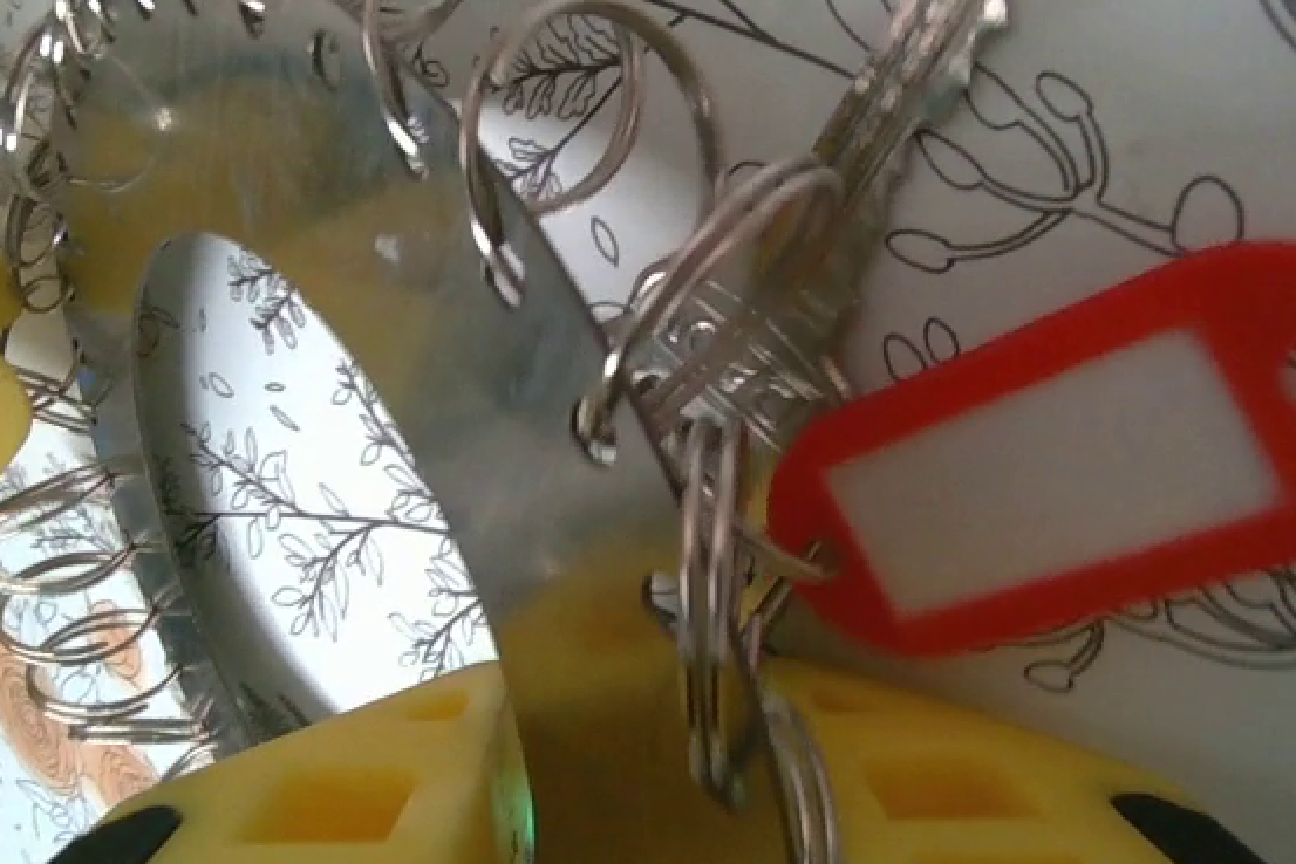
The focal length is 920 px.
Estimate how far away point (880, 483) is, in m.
0.079
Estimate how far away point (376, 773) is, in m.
0.070
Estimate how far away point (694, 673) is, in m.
0.074
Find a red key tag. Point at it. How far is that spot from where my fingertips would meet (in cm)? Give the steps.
Where the fingertips would meet: pixel (639, 698), depth ≈ 9.3 cm
Red key tag: pixel (1119, 455), depth ≈ 6.9 cm
Forward = object depth - fingertip depth = 6.9 - 9.3 = -2.4 cm
Right of the fingertips ≈ 3.6 cm
Down from the fingertips ≈ -2.8 cm
Distance = sqrt(forward^2 + right^2 + down^2) = sqrt((-2.4)^2 + 3.6^2 + (-2.8)^2) = 5.2 cm
